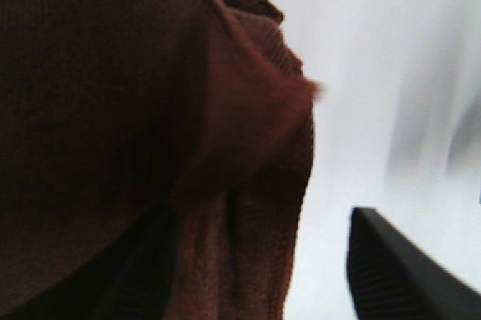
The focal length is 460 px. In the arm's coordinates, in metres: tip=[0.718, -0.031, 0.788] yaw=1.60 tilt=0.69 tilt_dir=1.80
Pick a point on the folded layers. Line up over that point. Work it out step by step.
Folded layers: pixel (106, 120)
Where the gripper would land: (159, 178)
Offset right in the image ≈ -0.025 m
Offset up in the image ≈ 0.029 m
Image right, in the arm's axes = (cos(yaw), sin(yaw)) = (cos(1.60), sin(1.60)) = (-0.029, 1.000)
Image up, in the arm's axes = (-sin(yaw), cos(yaw)) = (-1.000, -0.029)
Move = offset right · image right + offset up · image up = -0.025 · (-0.029, 1.000) + 0.029 · (-1.000, -0.029) = (-0.028, -0.026) m
Target = tip + move = (0.718, -0.031) + (-0.028, -0.026) = (0.690, -0.057) m
Length of the move = √((-0.028)² + (-0.026)²) = 0.038 m
Already lined up (within 0.02 m)? 0.038 ≥ 0.02, so no
